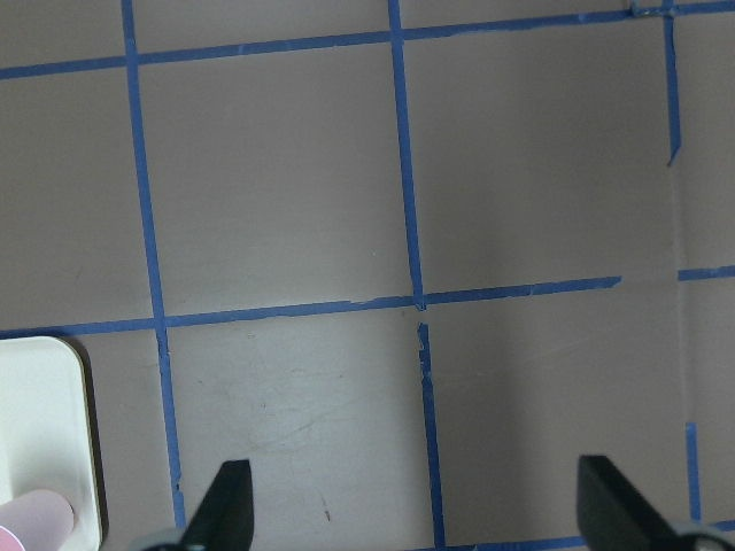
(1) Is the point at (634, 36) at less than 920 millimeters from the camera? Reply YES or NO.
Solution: YES
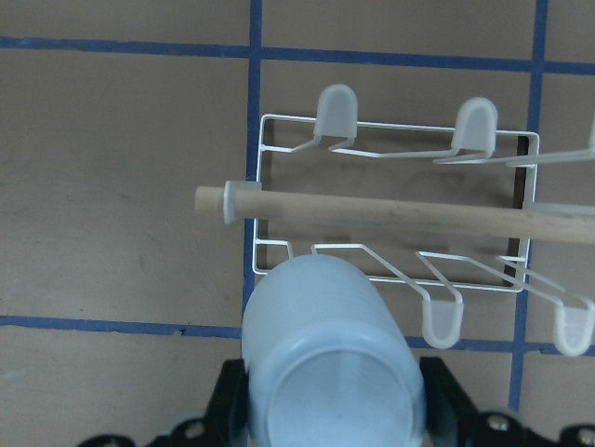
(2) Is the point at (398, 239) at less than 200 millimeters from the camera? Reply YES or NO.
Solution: NO
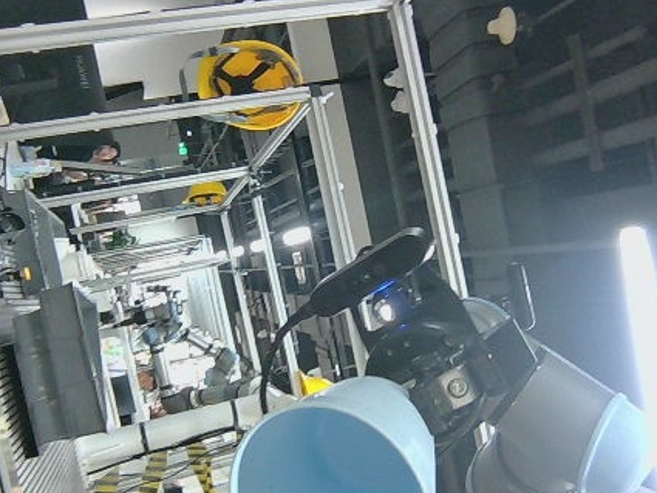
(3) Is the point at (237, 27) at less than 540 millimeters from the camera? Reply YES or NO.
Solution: NO
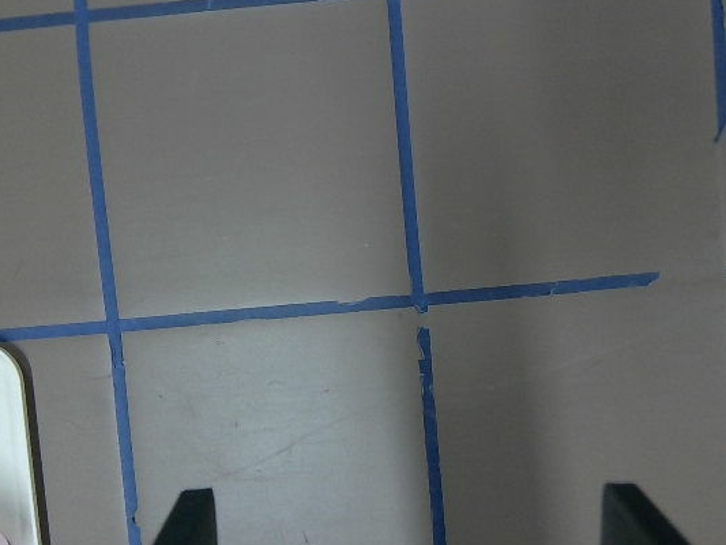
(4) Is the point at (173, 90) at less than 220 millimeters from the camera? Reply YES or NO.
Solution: NO
